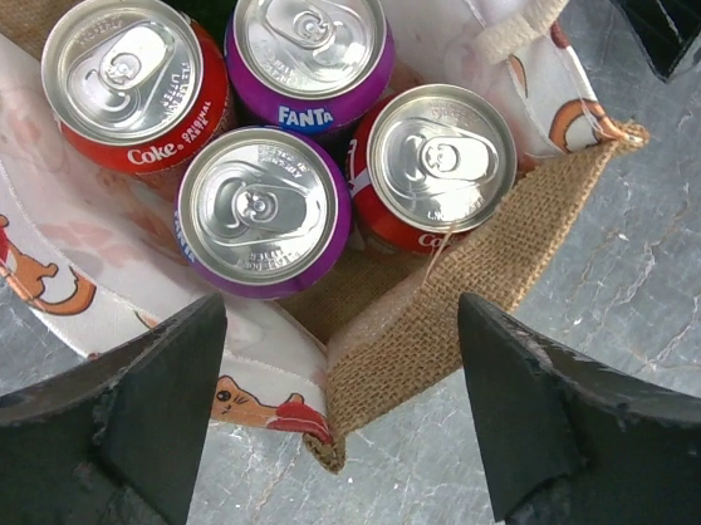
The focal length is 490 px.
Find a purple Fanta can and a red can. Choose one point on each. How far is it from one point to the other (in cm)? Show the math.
Purple Fanta can: pixel (309, 47), depth ≈ 17.3 cm
Red can: pixel (133, 72), depth ≈ 16.5 cm
Offset across the image ≈ 6.0 cm
Depth offset = 17.3 − 16.5 = 0.8 cm
Straight-line distance = √(offset across the image² + depth offset²) = √(6.0² + 0.8²) = 6.1 cm
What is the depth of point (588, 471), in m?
0.069
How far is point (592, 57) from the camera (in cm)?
30.5
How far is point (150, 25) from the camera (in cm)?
16.8
